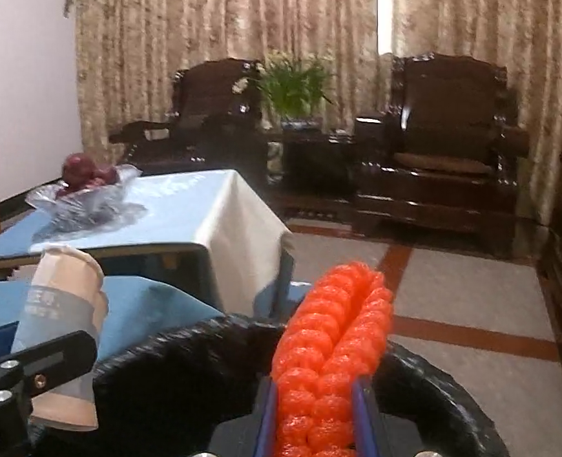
- pixel (35, 85) camera range: 3.2 meters
- pixel of the bin: (159, 362)
- cup position in the image: (63, 329)
- which nearer pixel (311, 156) vs pixel (26, 72): pixel (311, 156)
